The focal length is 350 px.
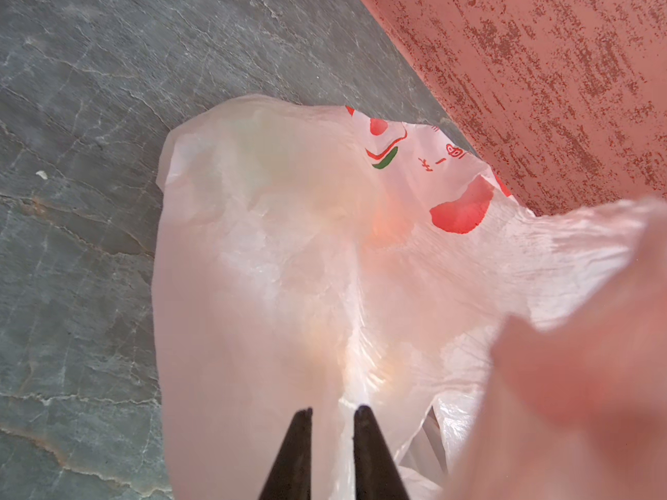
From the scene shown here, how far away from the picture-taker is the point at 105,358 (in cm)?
19.8

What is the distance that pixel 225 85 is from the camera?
305mm

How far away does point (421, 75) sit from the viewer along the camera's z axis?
0.56 m

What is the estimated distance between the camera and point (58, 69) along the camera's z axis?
0.22 m

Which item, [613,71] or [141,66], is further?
[613,71]

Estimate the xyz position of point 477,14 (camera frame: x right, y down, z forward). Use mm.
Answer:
(212, -324, 494)

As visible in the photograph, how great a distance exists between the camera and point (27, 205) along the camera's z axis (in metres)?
0.19

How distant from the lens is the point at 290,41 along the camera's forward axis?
0.38 metres

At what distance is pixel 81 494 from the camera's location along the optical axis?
0.585ft

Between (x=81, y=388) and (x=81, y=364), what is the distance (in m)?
0.01

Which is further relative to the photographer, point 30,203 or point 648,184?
point 648,184

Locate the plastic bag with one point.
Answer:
[271,270]

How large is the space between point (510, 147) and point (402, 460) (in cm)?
54.5

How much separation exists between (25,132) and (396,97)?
0.42 m

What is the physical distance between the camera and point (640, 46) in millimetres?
452

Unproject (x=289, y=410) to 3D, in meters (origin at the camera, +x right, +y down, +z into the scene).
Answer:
(-0.022, 0.075, 0.182)

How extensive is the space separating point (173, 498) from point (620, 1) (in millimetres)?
662

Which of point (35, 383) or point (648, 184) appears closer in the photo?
point (35, 383)
